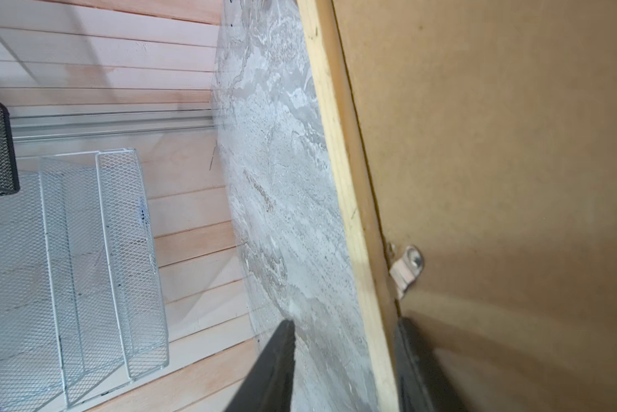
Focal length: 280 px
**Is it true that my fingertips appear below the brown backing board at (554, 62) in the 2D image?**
yes

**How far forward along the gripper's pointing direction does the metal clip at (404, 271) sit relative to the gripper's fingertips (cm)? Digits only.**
0.9

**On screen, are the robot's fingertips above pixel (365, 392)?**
yes

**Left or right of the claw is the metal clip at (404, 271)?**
right

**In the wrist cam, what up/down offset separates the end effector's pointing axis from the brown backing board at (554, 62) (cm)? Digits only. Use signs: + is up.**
8.2

